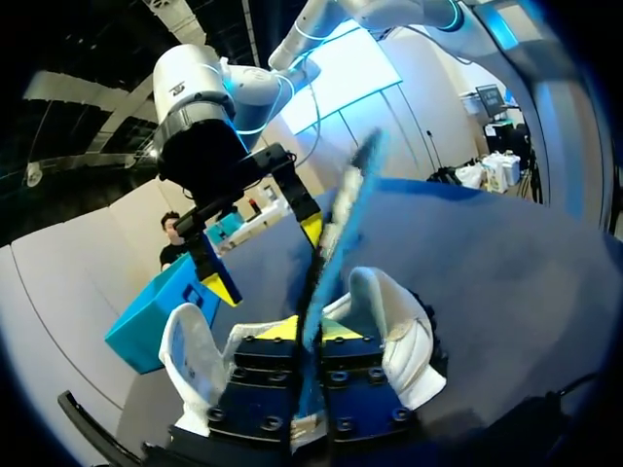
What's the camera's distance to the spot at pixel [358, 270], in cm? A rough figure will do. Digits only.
12
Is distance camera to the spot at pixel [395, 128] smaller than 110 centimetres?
No.
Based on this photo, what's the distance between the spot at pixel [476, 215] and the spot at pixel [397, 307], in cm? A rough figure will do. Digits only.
29
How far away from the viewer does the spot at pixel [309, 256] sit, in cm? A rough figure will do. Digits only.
46
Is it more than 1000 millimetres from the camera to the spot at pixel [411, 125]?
Yes.
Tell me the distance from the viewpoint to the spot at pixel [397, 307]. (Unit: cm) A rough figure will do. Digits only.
10
